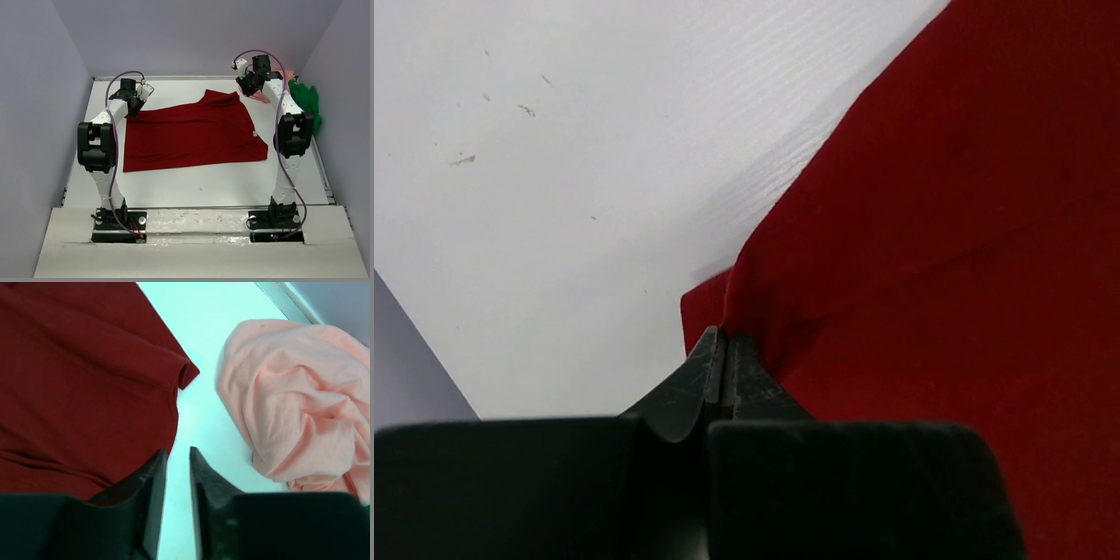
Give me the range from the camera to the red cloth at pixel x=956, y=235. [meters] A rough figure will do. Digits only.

0.17

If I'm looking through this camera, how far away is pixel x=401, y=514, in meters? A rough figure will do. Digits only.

0.03

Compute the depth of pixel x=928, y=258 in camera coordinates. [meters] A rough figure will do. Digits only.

0.17

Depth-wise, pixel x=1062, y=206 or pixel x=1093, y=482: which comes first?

pixel x=1062, y=206

